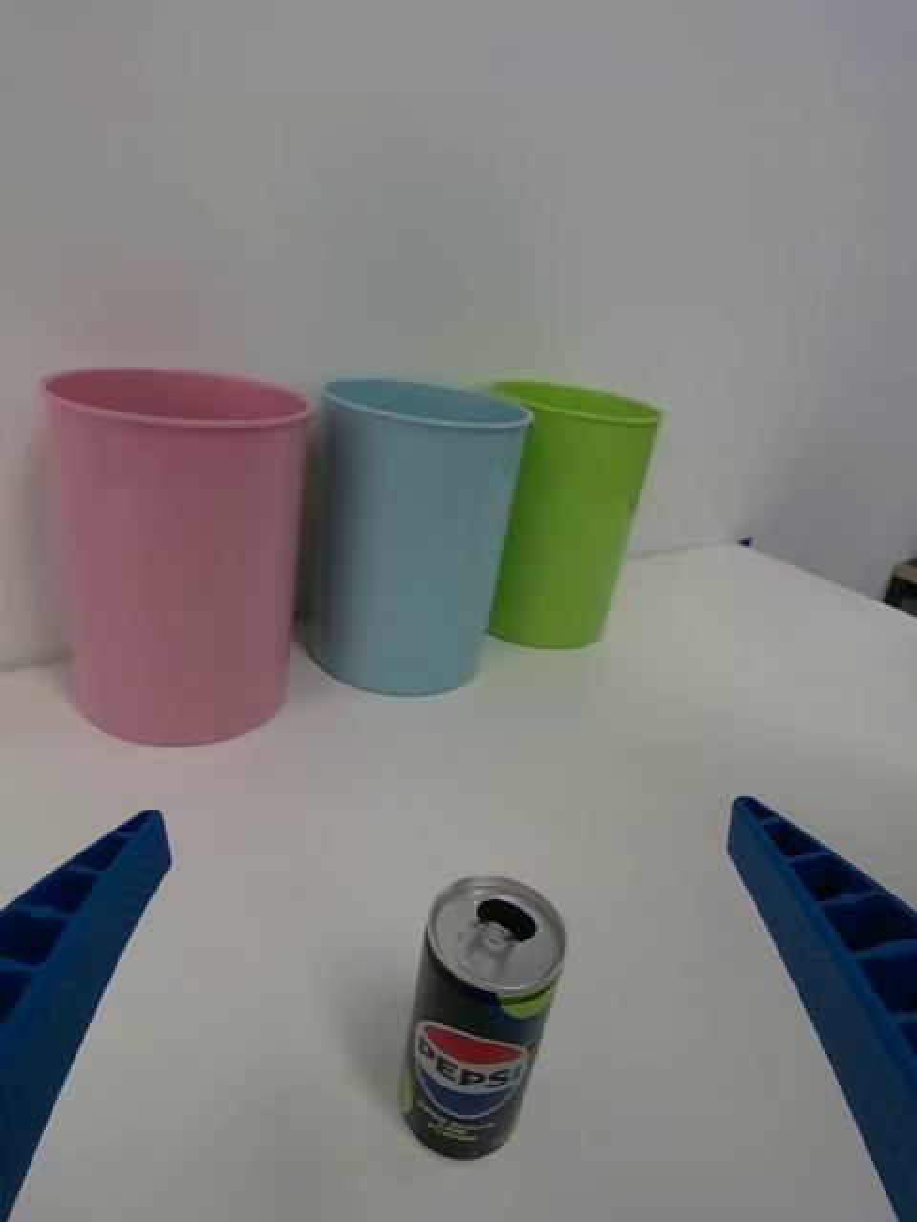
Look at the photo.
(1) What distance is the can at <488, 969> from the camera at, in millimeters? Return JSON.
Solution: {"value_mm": 262}
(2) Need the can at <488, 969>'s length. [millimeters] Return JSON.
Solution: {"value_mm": 112}
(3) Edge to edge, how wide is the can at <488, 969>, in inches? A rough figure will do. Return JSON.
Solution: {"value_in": 2}
